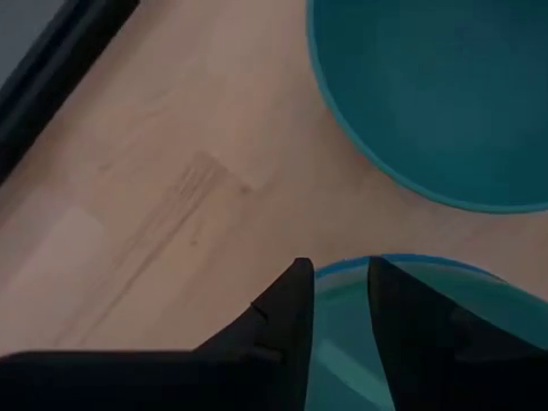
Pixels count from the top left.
Need the closer of the spot at pixel (485, 115) and the spot at pixel (151, 170) to the camera. -> the spot at pixel (485, 115)
What depth would a depth sensor at the camera report for the teal bowl at pixel (491, 103)? (Unit: inches) -> 7.2 inches
Checking: how far is the spot at pixel (226, 159) from my camera right now? (Unit: inches) -> 8.7 inches
